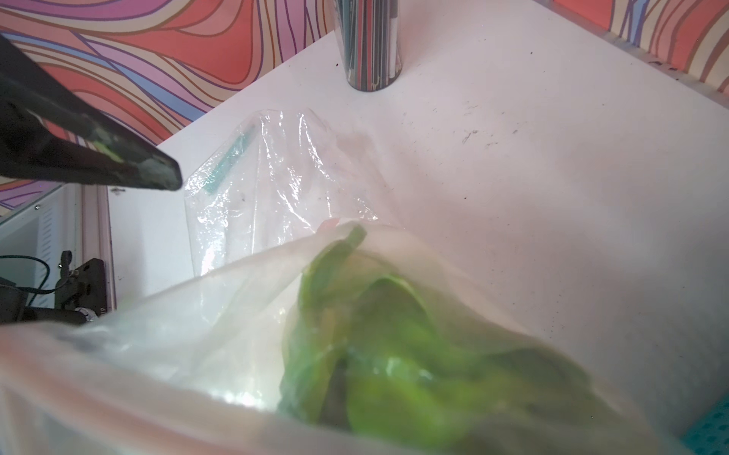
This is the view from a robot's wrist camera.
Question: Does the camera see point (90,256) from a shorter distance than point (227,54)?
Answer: Yes

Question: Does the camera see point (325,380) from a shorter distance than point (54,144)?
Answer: No

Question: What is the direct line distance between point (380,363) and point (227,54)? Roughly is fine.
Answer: 506 millimeters

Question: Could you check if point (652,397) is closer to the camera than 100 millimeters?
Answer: No

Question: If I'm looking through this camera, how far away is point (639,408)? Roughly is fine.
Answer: 197 millimeters

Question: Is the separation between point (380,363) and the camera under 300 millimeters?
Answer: Yes

